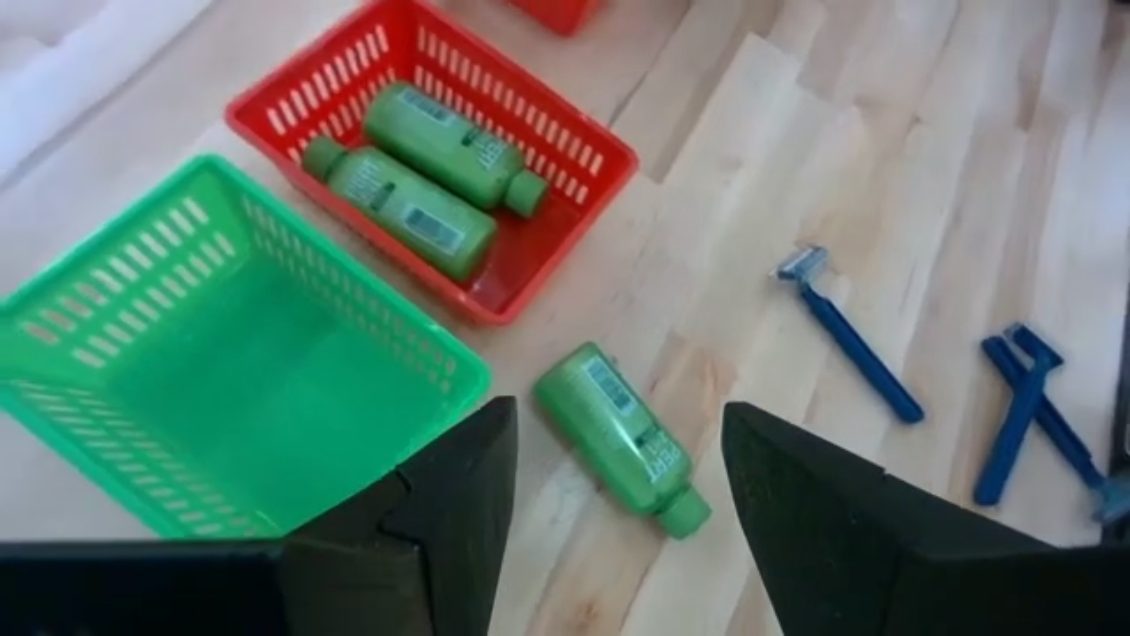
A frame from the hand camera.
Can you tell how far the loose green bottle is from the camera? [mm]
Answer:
Looking through the camera, the loose green bottle is about 255 mm away.
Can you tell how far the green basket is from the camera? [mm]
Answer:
Looking through the camera, the green basket is about 234 mm away.
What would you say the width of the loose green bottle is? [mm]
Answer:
A gripper closing on the loose green bottle needs an opening of about 39 mm.
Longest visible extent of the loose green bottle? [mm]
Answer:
Measured end to end, the loose green bottle is approximately 98 mm.
